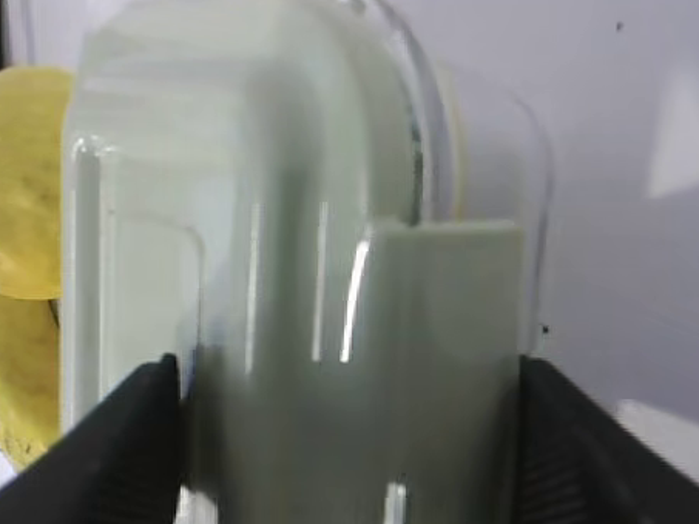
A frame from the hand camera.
Operator: how far away is the spot at pixel <292, 264> from the camera in this shot
[cm]
Robot: about 9.5 cm
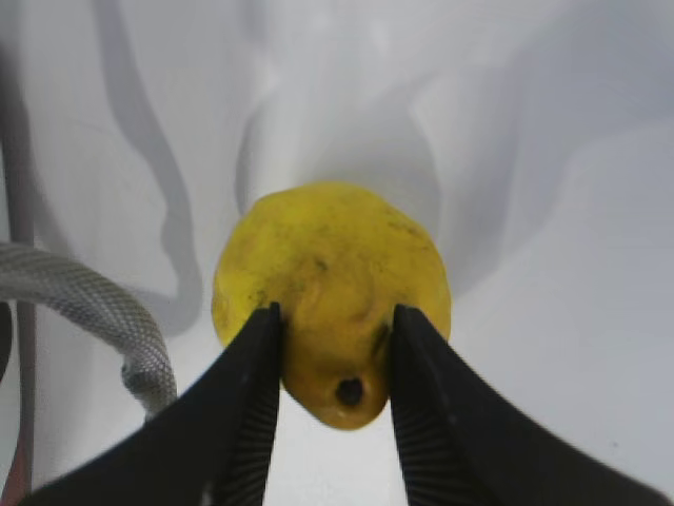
Operator: how far away is the spot at pixel <449, 56> from the camera in this shot
[cm]
Robot: about 17.5 cm
